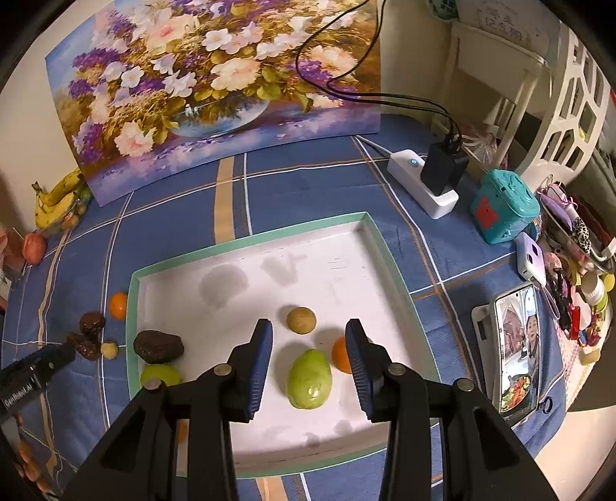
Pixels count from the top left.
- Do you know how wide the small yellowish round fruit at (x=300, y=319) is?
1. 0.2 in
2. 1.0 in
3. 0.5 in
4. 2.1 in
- 2. 1.0 in
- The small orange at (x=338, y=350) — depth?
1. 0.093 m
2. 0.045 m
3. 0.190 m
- 3. 0.190 m
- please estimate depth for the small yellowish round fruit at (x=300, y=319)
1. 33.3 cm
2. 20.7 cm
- 2. 20.7 cm
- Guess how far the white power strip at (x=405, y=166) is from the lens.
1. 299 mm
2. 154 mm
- 1. 299 mm
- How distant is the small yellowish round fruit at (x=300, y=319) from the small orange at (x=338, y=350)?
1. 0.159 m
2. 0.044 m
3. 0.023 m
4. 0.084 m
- 2. 0.044 m
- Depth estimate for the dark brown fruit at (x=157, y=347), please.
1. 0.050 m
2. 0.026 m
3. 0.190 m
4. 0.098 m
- 3. 0.190 m
